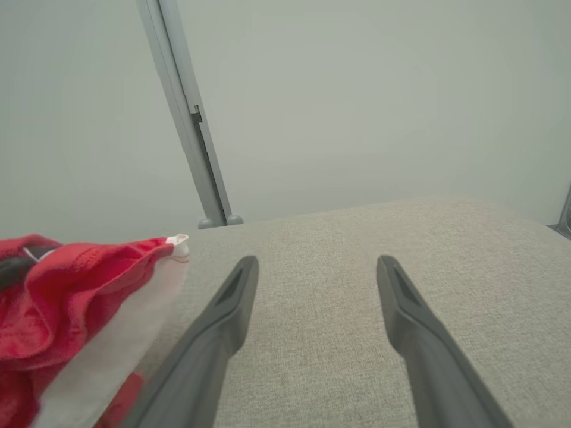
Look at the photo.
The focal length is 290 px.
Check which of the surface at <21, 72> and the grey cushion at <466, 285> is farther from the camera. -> The surface at <21, 72>
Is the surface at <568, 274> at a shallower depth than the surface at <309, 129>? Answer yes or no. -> Yes
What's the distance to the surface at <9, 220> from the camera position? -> 29.3 inches
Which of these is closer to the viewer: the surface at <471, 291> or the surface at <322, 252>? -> The surface at <471, 291>
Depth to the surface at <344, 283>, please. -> 10.3 inches
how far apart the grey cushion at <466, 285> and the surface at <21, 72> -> 33.3 inches
